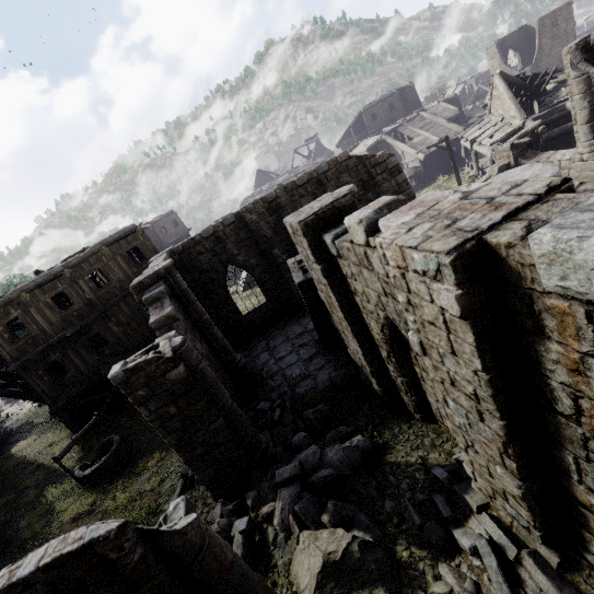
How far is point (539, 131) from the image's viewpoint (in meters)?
22.4

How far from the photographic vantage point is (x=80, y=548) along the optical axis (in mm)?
2800

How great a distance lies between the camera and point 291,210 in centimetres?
1753

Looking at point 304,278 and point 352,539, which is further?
point 304,278

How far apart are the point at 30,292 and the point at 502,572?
20650 millimetres

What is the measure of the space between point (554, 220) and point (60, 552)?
4.62m

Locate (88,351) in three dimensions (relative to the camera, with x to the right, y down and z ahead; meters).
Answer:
(-11.29, 2.98, 18.34)

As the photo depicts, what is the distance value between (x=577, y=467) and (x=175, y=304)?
10.8 metres

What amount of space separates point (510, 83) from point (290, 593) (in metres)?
34.5

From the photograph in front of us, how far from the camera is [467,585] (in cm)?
477

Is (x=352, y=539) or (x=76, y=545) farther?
(x=352, y=539)

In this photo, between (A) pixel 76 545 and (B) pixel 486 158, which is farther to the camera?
(B) pixel 486 158

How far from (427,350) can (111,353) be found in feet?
62.4

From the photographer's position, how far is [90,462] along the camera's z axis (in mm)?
14153

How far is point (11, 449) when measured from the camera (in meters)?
20.8

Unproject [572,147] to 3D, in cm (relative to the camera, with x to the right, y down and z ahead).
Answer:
(1795, -972, 2406)

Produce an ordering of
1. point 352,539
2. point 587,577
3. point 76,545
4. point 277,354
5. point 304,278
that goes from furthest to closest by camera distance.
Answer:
1. point 277,354
2. point 304,278
3. point 352,539
4. point 587,577
5. point 76,545

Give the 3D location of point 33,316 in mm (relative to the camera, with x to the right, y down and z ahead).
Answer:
(-13252, 1010, 17028)

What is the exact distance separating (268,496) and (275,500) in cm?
23

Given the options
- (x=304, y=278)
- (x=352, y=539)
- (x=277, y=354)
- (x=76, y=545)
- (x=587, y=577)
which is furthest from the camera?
(x=277, y=354)

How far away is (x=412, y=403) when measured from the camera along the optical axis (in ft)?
26.8

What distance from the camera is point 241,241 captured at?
17257mm

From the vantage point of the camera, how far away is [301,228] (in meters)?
7.34
